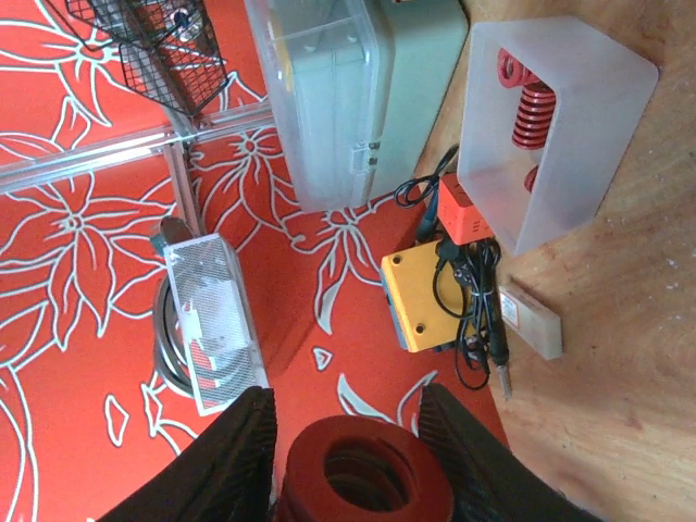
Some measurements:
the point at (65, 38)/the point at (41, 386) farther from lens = point at (41, 386)
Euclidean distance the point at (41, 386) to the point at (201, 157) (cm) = 49
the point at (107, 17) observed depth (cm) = 53
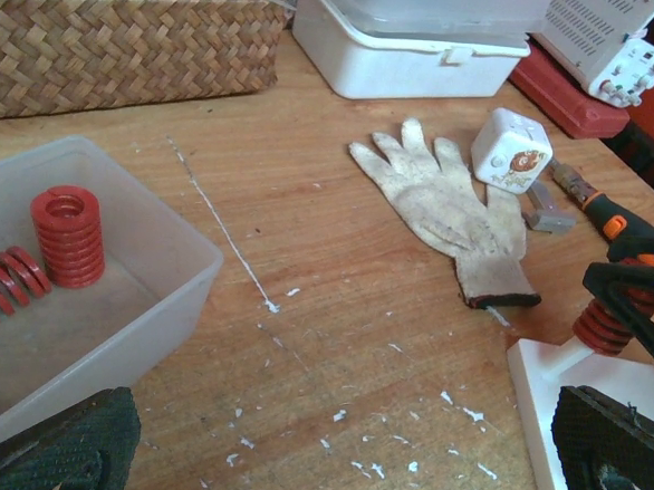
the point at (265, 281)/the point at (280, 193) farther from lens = point at (280, 193)
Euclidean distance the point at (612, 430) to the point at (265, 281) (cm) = 24
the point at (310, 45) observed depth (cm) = 48
